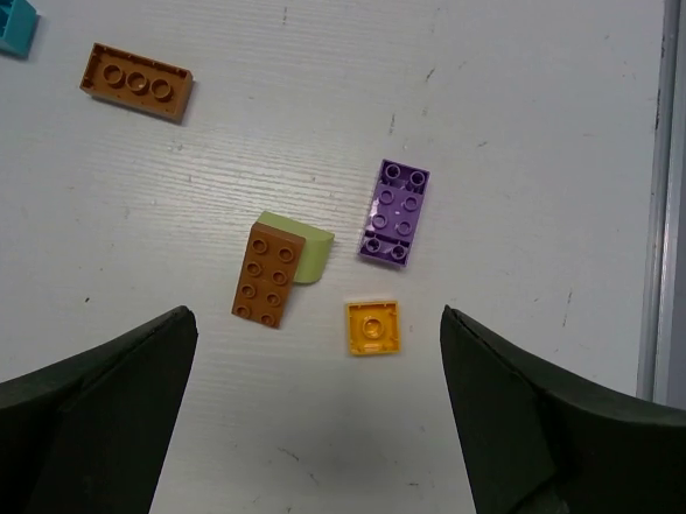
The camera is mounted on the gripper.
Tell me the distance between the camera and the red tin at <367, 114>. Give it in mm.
Not in frame
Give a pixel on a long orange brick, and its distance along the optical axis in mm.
<137, 83>, 297 mm
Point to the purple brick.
<394, 213>
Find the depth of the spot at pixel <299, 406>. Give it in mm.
297
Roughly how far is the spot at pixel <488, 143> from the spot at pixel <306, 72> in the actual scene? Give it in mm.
134
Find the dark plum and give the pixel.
Dark plum not visible
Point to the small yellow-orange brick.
<371, 328>
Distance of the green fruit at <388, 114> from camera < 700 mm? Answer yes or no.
No green fruit in this image
